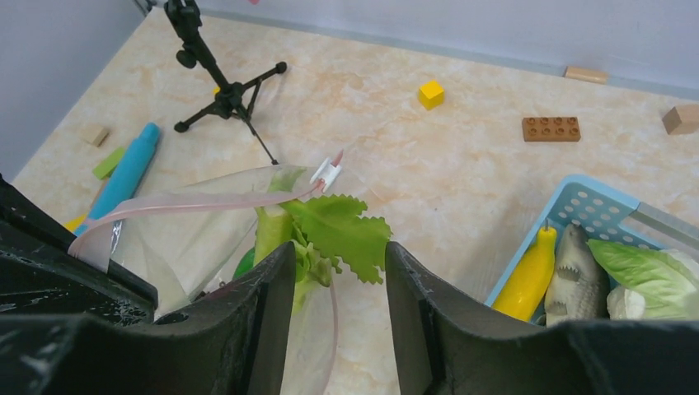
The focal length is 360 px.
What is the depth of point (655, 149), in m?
0.427
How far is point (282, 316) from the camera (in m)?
0.104
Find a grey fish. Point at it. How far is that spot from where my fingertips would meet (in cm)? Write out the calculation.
Where the fingertips would meet: at (340, 249), depth ≈ 14.9 cm
Grey fish: at (579, 285), depth ≈ 34.0 cm
Ahead = object depth - fingertip depth = 34.0 - 14.9 = 19.1 cm
Right of the fingertips ≈ 22.5 cm
Down from the fingertips ≈ 6.3 cm
Total distance = sqrt(ahead^2 + right^2 + down^2) = sqrt(19.1^2 + 22.5^2 + 6.3^2) = 30.2 cm
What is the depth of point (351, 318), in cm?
39.9
